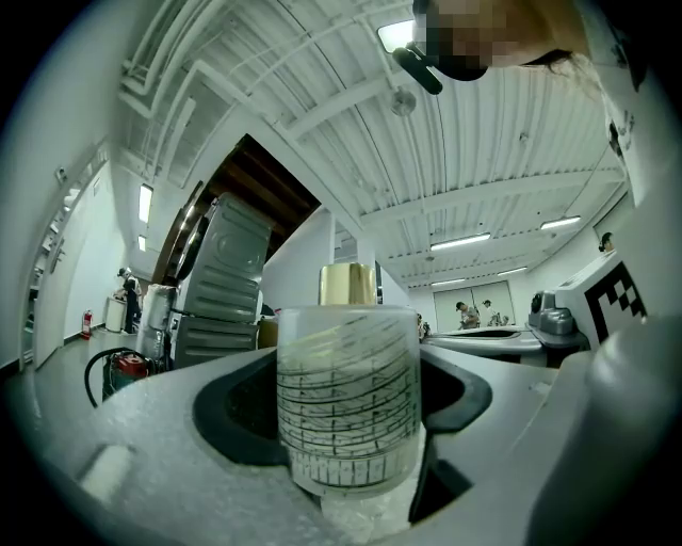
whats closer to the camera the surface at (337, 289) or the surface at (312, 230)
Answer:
the surface at (337, 289)
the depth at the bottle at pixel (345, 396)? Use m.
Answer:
about 0.06m
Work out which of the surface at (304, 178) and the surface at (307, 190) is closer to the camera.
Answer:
the surface at (304, 178)
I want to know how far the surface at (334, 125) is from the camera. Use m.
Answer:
about 1.22m
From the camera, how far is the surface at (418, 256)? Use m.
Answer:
about 3.78m
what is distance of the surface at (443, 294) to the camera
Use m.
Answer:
about 5.41m
